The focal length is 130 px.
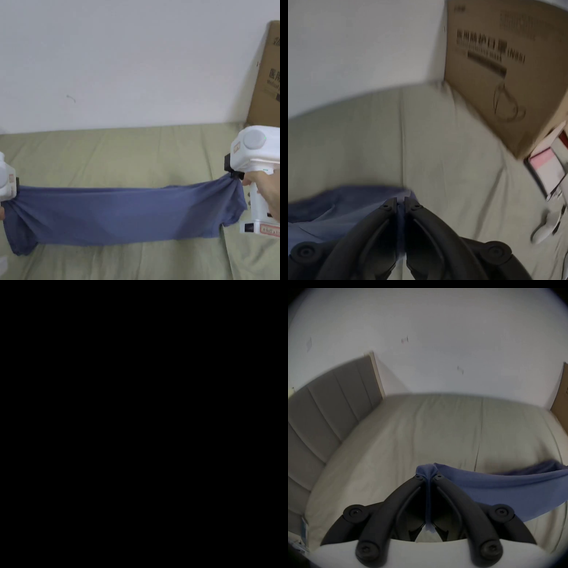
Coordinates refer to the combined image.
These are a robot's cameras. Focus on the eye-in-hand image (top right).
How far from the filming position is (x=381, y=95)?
52.6 cm

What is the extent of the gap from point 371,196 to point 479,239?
254 mm

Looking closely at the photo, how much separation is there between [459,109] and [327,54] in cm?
60.5

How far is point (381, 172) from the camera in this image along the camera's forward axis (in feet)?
0.967

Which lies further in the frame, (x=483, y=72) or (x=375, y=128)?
(x=483, y=72)

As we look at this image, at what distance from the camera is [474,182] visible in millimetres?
303

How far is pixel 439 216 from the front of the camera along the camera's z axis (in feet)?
0.797

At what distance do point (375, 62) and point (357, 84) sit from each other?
143mm

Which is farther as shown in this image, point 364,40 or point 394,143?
point 364,40

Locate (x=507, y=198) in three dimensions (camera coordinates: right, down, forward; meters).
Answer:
(0.210, 0.140, 0.280)

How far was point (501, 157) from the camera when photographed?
1.188 feet

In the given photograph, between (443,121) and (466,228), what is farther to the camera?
(443,121)

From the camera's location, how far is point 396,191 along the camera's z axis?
0.265 metres

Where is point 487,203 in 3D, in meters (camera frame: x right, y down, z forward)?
(0.145, 0.143, 0.270)

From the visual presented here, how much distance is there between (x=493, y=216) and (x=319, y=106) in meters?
0.782

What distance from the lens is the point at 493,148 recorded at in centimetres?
38.3

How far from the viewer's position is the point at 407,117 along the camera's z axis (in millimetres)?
435
